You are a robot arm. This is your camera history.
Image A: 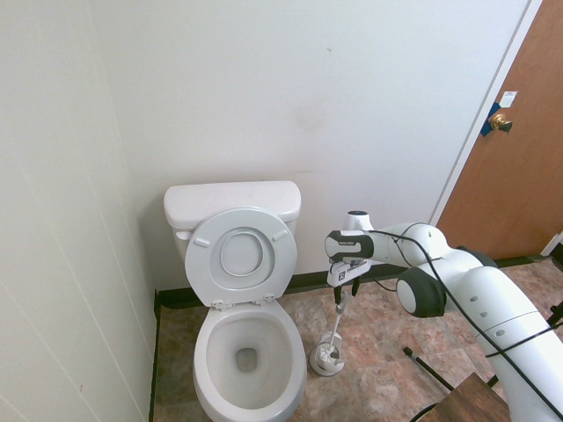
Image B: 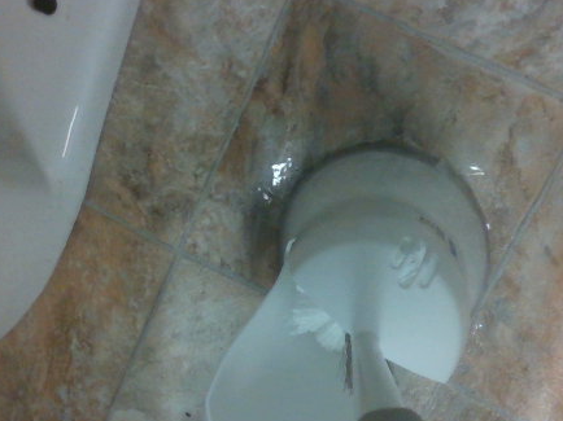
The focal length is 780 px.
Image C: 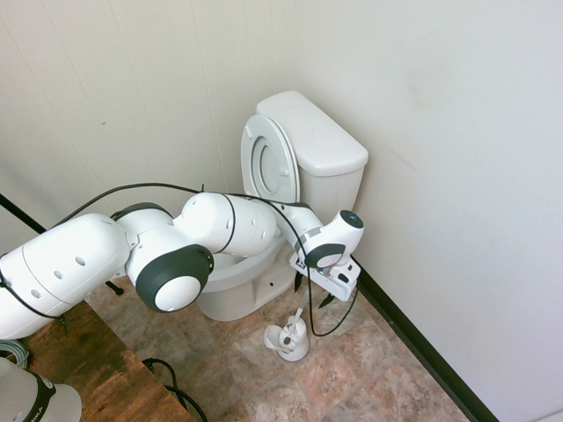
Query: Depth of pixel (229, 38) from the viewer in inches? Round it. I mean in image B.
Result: The depth is 20 inches.
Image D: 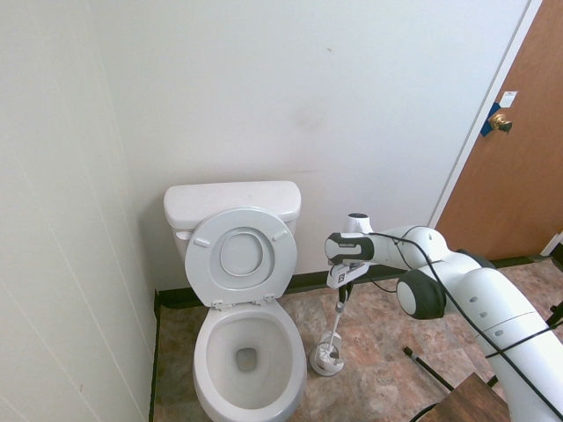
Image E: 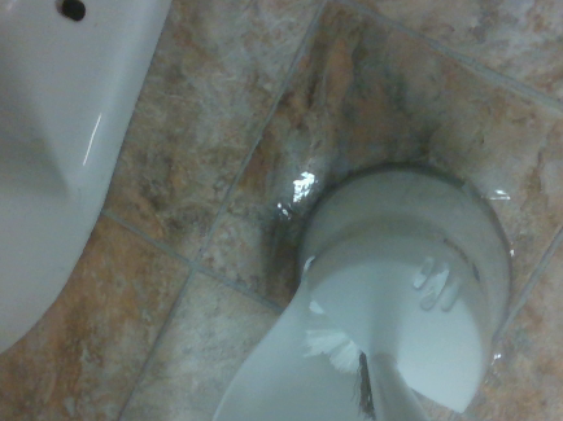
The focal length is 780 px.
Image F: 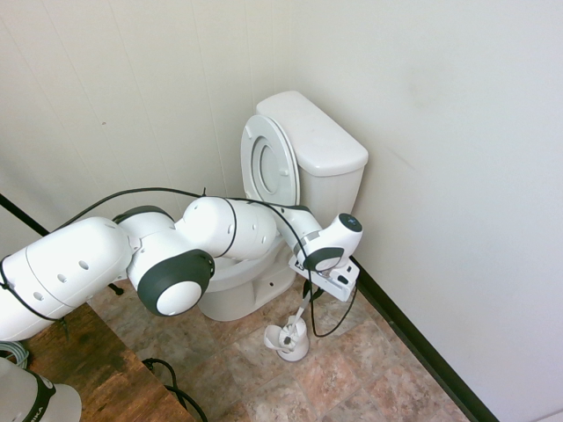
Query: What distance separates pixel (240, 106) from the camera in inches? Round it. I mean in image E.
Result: It's 20 inches away.
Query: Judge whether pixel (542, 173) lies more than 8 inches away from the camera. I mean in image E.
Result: yes
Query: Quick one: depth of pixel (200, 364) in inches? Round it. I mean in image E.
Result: Maybe 22 inches.
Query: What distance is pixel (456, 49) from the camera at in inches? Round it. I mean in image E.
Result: Depth: 19 inches.
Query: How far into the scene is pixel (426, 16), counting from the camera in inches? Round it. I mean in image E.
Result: 19 inches, roughly.
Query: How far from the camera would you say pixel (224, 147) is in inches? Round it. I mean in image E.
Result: 20 inches or so.
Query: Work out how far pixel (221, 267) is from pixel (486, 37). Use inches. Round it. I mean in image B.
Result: Roughly 9 inches in a straight line.
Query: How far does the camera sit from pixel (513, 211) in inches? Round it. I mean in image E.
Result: Maybe 19 inches.
